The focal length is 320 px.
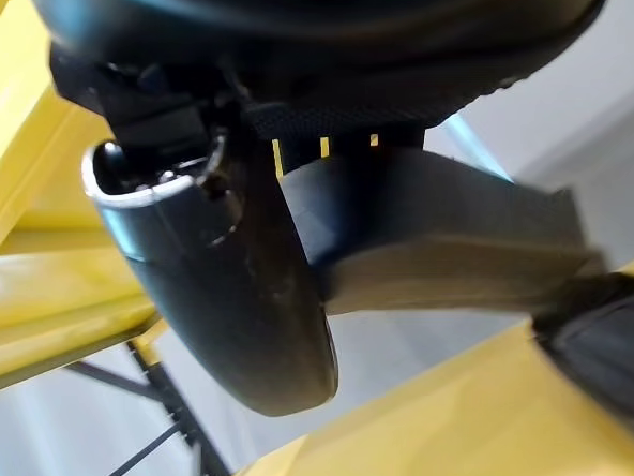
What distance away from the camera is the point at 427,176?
9.4cm

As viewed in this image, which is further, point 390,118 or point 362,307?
point 362,307

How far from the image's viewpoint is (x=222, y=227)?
0.05 m

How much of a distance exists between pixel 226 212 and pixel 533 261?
10.3 cm

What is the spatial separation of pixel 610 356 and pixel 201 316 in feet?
0.76

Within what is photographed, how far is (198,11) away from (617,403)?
0.870 ft

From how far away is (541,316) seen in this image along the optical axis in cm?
18.4

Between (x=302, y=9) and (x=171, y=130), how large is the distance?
0.086 feet

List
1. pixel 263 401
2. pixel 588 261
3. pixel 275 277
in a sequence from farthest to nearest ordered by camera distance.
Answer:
pixel 588 261 > pixel 263 401 > pixel 275 277

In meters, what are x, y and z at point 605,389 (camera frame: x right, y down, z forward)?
(0.167, 0.088, 0.182)

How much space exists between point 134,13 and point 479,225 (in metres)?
0.09

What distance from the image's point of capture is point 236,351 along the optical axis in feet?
0.24

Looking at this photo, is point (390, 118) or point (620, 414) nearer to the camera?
point (390, 118)

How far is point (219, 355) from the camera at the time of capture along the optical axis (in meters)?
0.07

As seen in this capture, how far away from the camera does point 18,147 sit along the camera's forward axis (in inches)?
5.72

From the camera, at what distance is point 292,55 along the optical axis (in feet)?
0.15

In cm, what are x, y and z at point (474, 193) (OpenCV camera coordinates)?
(4.7, -1.3, 9.6)

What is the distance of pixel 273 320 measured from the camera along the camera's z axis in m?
0.07

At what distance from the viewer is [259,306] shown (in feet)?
0.21

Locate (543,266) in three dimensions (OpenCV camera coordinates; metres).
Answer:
(0.079, 0.010, 0.113)

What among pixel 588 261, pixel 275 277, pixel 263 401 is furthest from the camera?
pixel 588 261

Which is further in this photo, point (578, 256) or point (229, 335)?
point (578, 256)

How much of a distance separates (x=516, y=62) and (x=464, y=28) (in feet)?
0.04
